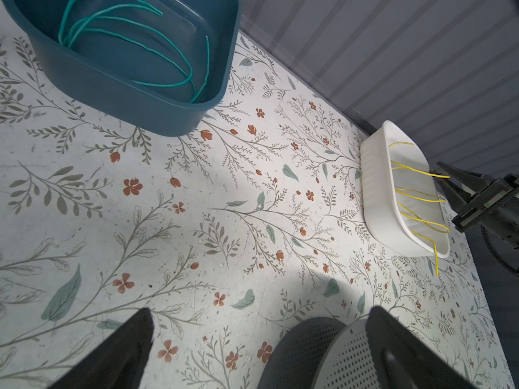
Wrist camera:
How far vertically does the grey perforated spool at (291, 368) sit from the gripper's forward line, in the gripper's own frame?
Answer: down: 6.0 inches
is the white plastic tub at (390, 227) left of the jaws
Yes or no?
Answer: no
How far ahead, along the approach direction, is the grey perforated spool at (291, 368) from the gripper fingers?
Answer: 2.4 inches
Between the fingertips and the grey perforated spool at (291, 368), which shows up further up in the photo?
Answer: the fingertips
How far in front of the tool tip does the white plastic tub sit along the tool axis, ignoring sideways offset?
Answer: 8.7 inches
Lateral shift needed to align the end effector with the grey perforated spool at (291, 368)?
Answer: right: 1.3 inches
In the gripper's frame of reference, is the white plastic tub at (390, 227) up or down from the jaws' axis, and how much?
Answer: down: 4.3 inches
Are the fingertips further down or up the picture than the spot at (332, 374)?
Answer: up
